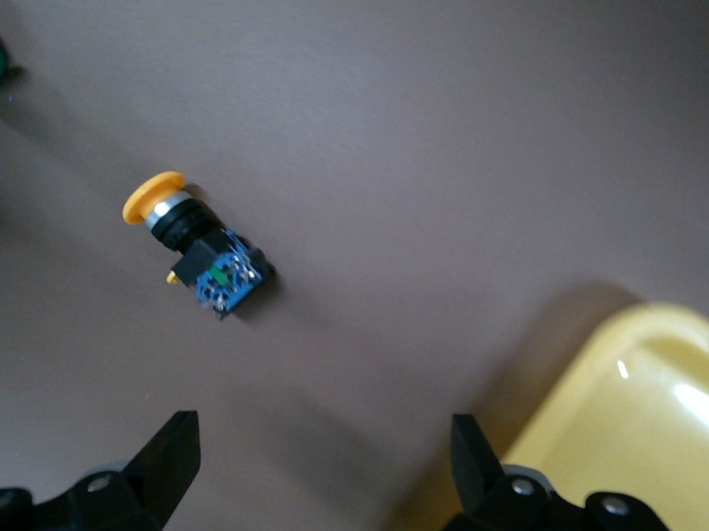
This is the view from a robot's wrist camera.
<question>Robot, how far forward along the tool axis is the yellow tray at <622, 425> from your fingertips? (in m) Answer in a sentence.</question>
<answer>In the gripper's forward direction, the gap from the tips to the yellow tray at <622, 425> measures 0.073 meters.</answer>
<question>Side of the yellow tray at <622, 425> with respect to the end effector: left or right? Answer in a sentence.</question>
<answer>To grasp the yellow tray at <622, 425>, the jaws have to slide right.</answer>
